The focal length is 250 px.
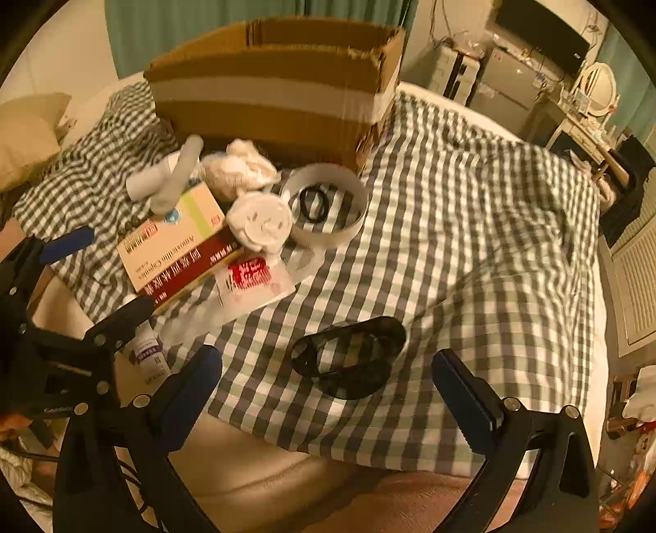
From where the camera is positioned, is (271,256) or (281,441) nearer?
(281,441)

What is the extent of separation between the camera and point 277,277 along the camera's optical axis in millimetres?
210

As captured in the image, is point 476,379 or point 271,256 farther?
point 271,256

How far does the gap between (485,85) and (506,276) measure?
1.64 metres

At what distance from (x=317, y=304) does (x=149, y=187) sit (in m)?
0.24

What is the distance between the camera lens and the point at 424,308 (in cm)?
20.9

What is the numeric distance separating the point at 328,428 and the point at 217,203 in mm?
197

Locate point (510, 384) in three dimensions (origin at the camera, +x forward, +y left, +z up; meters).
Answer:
(0.108, -0.106, -0.064)

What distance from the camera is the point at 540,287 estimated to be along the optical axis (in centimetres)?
15.6

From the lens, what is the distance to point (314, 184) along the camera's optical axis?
25.2 cm

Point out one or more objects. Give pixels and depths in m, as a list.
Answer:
- grey-and-white checked cloth [471,205]: 0.272 m
- glossy black oval case [348,356]: 0.187 m

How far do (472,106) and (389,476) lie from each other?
1828 mm

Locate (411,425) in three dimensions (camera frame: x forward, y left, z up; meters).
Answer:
(0.121, -0.048, -0.086)

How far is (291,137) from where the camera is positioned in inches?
8.89

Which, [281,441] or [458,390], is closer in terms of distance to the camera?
[458,390]

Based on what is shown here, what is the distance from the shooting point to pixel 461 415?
7.5 centimetres

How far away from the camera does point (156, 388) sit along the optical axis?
0.16m

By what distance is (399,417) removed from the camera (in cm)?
13.1
